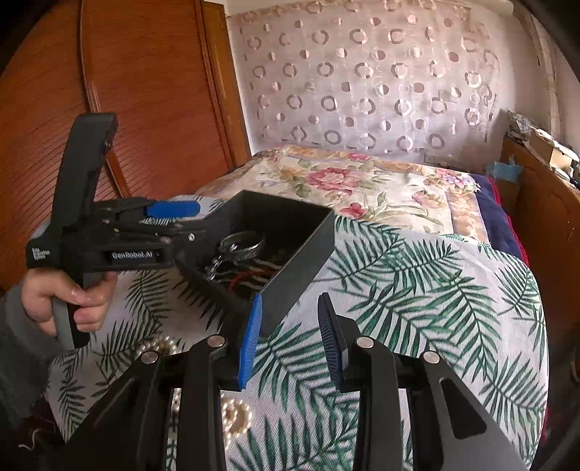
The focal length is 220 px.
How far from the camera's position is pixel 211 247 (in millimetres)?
246

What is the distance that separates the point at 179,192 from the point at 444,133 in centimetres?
196.7

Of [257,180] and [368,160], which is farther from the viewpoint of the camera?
[368,160]

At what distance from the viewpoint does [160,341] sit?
18.2 cm

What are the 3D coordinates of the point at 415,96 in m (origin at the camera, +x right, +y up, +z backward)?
(1.002, 1.169, -1.266)

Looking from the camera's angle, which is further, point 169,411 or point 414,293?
point 414,293

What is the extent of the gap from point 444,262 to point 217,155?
1.285 m

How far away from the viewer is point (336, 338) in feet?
0.262

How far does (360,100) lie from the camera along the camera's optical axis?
1501 mm

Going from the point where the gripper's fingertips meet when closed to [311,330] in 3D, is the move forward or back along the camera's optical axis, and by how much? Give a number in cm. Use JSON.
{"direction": "forward", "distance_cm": 5.0}

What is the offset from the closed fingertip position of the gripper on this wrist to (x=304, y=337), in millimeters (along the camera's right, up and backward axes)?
(12, -42, -46)

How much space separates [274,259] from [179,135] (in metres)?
1.036

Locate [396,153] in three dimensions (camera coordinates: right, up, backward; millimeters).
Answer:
(937, 789, -1667)

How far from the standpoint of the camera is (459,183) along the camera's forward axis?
0.866 meters

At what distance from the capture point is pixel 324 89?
1.558 meters

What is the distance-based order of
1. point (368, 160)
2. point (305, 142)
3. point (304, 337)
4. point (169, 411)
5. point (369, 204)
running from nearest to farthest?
point (169, 411), point (304, 337), point (369, 204), point (368, 160), point (305, 142)

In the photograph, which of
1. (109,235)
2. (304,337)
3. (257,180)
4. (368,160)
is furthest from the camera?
(368,160)

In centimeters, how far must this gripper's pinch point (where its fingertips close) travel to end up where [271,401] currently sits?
8.3

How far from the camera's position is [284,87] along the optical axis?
1674 mm

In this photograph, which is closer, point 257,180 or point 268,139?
point 257,180

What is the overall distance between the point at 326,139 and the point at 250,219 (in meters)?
1.886

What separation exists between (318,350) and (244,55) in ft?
7.863

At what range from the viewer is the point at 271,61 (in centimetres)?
152.8

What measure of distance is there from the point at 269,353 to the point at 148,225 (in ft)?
0.445

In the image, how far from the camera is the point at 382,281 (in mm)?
206

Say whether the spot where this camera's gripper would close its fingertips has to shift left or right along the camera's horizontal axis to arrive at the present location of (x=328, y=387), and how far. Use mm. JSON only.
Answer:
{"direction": "right", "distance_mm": 28}

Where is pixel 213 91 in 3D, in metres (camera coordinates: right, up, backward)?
(-0.428, 0.869, -1.000)
